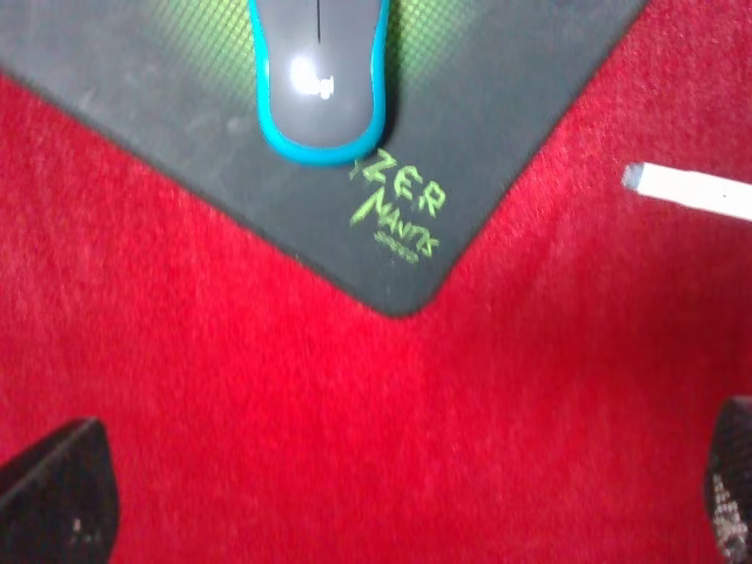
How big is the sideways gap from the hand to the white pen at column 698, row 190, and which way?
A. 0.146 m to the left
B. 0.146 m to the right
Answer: B. 0.146 m to the right
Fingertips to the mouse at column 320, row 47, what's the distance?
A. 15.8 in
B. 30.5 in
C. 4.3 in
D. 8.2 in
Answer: D. 8.2 in
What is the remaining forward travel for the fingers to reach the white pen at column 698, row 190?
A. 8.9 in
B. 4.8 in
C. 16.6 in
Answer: A. 8.9 in
